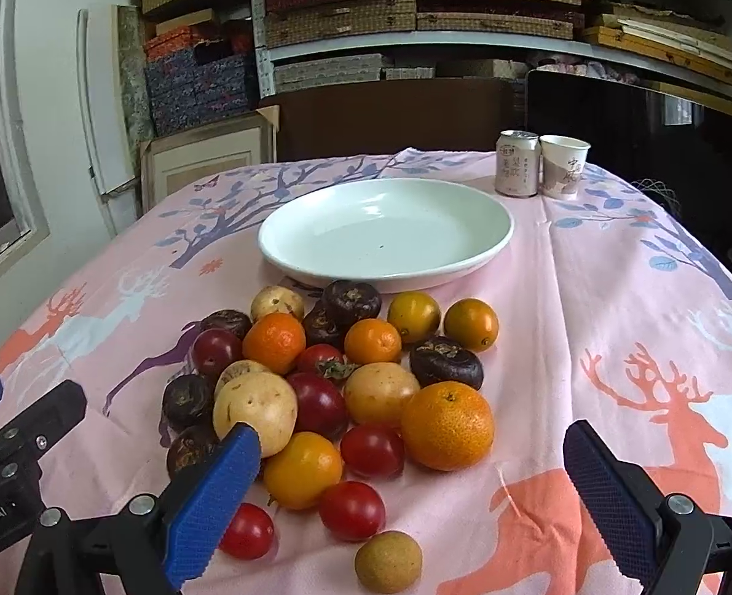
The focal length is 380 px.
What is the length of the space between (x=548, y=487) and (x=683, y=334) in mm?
190

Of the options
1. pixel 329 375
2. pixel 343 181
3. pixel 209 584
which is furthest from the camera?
pixel 343 181

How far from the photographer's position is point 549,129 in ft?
3.350

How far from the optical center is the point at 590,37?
88.8cm

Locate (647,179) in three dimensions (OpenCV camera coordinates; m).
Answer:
(0.945, -0.427, 0.989)

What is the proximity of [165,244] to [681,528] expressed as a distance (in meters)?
0.569

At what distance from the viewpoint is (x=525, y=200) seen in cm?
48.2

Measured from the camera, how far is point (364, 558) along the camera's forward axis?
0.127 meters

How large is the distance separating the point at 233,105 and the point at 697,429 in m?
1.636

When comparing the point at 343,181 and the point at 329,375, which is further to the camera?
the point at 343,181

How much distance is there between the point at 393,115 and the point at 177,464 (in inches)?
49.16

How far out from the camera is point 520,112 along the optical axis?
1.086m

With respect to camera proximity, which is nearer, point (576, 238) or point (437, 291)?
point (437, 291)

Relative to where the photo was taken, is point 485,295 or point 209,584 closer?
point 209,584

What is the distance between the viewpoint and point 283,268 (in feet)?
1.017

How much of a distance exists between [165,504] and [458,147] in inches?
51.27

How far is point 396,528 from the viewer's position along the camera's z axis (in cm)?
15.3

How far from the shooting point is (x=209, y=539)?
72 mm

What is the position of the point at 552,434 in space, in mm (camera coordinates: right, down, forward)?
(101, 75, 179)

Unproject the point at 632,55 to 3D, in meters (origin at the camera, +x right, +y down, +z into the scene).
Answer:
(0.889, -0.883, 0.874)

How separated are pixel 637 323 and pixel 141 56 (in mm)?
1927

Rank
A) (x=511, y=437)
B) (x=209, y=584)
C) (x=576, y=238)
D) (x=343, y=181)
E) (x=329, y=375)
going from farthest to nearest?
1. (x=343, y=181)
2. (x=576, y=238)
3. (x=329, y=375)
4. (x=511, y=437)
5. (x=209, y=584)

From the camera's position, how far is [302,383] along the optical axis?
0.653 ft
